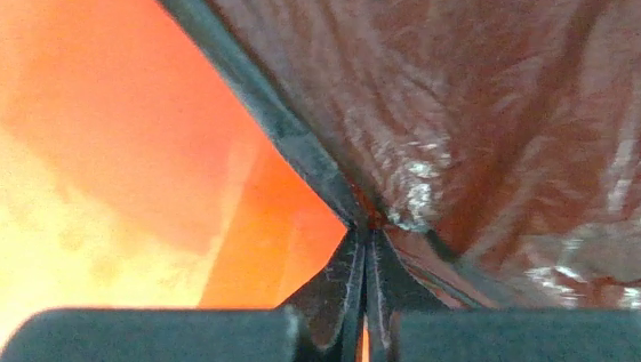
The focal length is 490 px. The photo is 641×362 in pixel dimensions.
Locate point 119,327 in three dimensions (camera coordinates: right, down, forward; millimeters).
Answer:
(-14, 10, 36)

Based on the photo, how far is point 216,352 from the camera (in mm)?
34

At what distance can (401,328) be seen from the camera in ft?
0.118

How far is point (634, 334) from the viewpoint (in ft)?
0.103

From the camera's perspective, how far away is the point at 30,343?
0.036m

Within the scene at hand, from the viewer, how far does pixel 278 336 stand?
3.5cm

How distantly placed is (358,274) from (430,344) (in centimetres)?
7.7

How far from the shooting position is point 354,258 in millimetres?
117

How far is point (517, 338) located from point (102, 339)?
0.028 metres

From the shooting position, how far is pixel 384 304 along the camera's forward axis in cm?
8.9

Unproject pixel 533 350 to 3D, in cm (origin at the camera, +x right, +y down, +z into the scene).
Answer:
(1.4, 1.1, 3.1)

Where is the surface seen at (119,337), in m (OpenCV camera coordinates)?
(-0.014, 0.011, 0.035)

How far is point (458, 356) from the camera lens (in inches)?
1.25

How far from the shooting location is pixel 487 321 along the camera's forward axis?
3.3 cm
